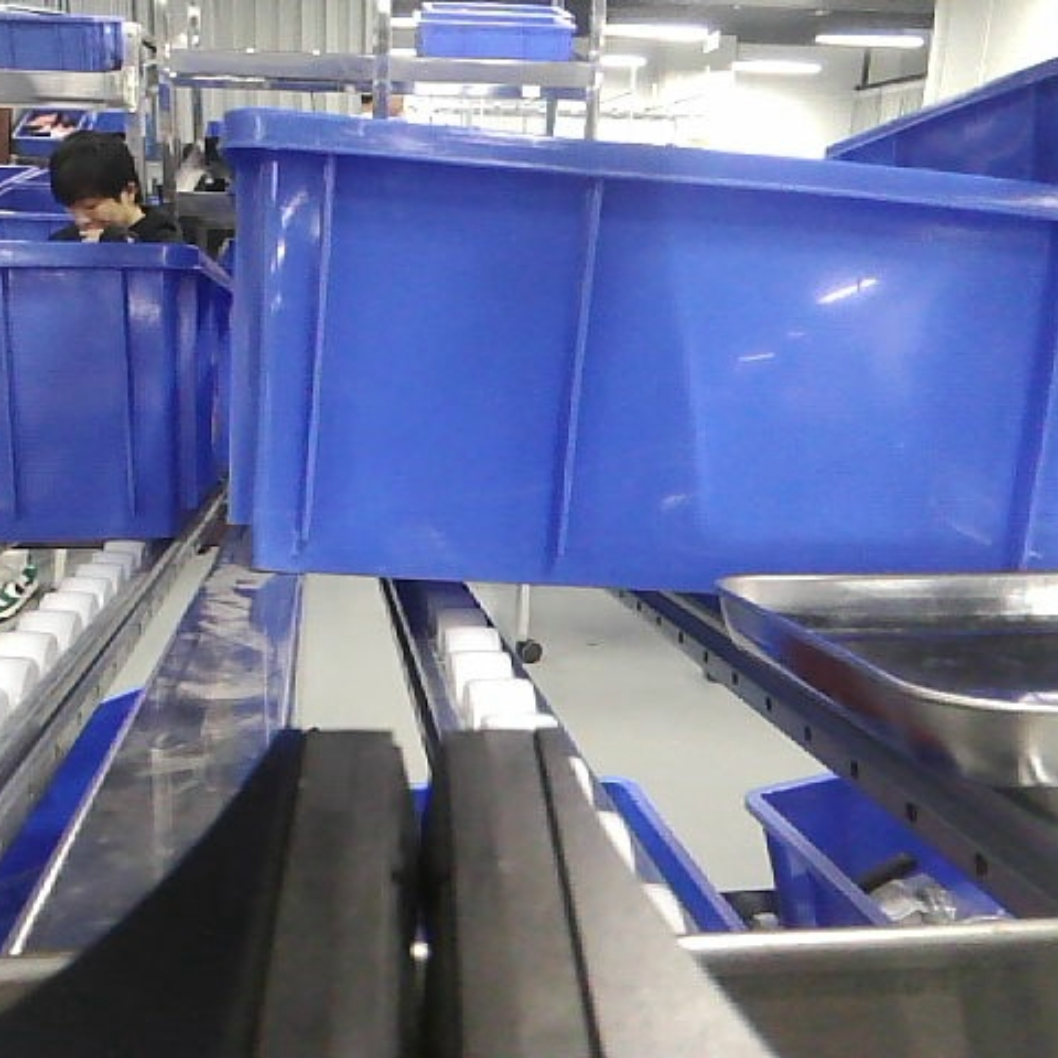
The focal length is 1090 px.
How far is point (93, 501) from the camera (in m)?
0.657
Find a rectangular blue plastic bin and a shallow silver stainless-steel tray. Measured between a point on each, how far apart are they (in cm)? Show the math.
Rectangular blue plastic bin: at (532, 362), depth ≈ 41.1 cm
Shallow silver stainless-steel tray: at (988, 673), depth ≈ 38.4 cm
Difference in the image plane ≈ 19.2 cm
Depth difference = 41.1 - 38.4 = 2.7 cm
Distance = √(difference in the image plane² + depth difference²) = √(19.2² + 2.7²) = 19.4 cm
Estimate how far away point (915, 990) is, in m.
0.193
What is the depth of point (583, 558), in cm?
42.9
